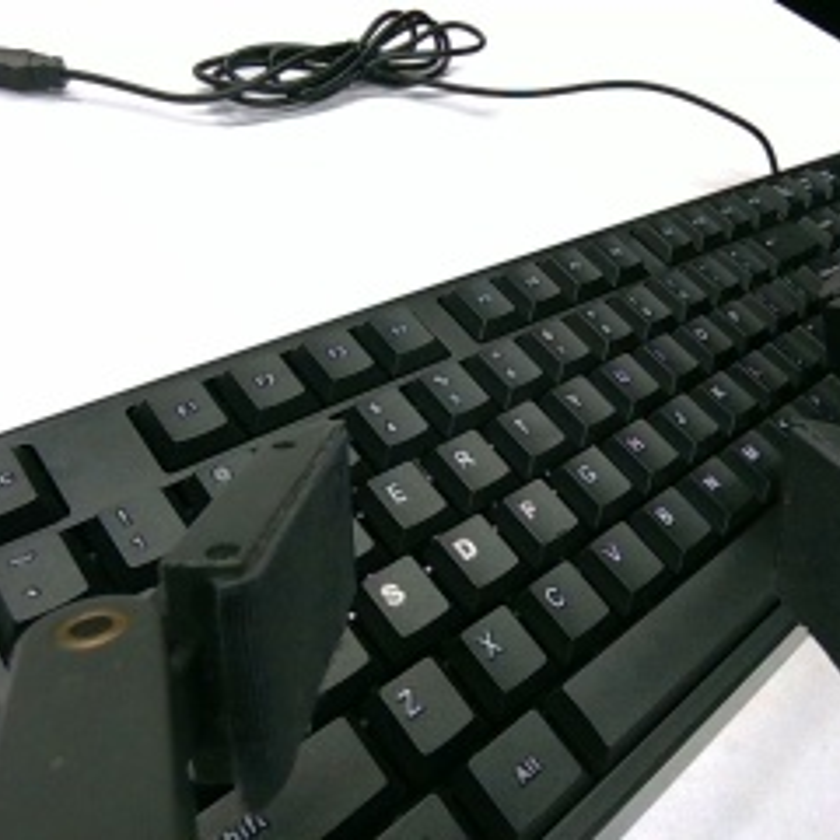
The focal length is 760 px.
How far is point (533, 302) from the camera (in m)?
0.214
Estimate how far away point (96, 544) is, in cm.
14.0
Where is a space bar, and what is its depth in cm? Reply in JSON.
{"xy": [645, 673], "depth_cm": 15.2}
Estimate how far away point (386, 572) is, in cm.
14.8
